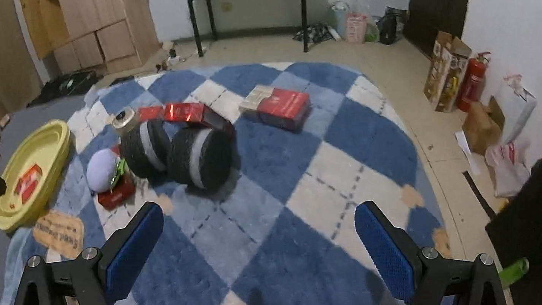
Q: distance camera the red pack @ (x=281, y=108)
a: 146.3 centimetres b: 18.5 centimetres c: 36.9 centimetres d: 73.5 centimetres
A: c
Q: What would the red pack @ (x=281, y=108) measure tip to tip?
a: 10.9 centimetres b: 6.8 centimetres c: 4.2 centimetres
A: a
